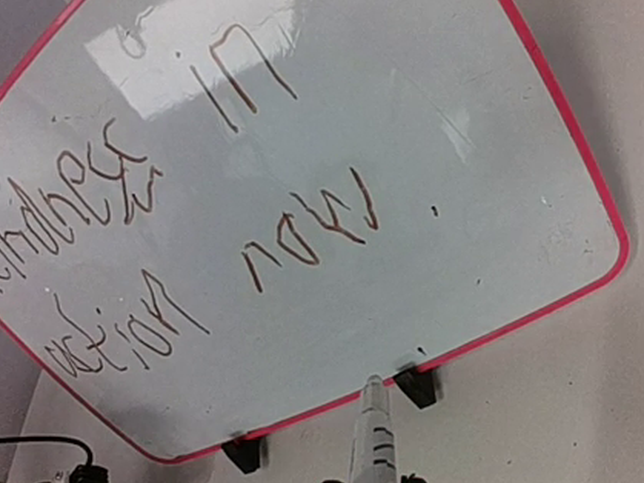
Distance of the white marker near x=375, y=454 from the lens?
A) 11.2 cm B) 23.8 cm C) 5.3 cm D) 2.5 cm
A)
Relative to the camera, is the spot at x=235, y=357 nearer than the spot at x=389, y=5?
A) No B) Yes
A)
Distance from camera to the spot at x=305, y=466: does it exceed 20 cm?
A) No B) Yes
B)
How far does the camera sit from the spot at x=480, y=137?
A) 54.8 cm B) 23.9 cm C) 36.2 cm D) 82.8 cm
B)
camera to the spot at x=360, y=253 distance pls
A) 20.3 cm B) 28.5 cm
B)
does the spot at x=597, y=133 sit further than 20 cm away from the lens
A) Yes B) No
A)
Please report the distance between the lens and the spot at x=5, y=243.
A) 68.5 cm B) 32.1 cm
B)
